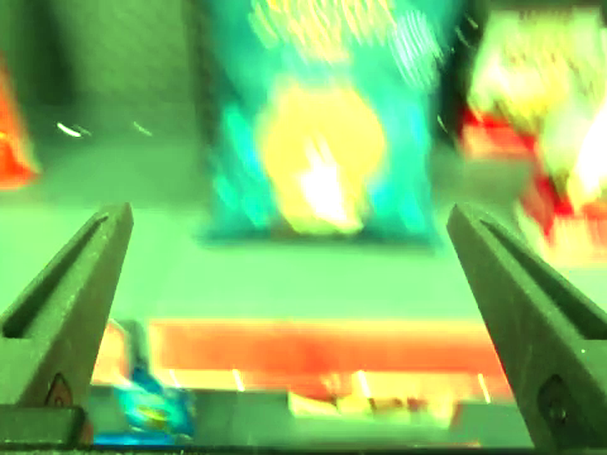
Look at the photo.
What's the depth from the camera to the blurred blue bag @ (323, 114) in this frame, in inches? 11.5
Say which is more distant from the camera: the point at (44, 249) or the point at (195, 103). point at (195, 103)
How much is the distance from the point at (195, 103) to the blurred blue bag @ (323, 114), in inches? 10.1
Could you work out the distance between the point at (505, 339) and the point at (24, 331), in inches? 4.1
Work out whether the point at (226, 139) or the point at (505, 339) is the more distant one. point at (226, 139)
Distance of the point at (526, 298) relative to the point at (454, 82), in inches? 17.5
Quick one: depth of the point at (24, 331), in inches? 3.0
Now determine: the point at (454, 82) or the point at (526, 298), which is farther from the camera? point at (454, 82)
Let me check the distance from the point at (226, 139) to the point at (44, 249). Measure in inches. 7.3
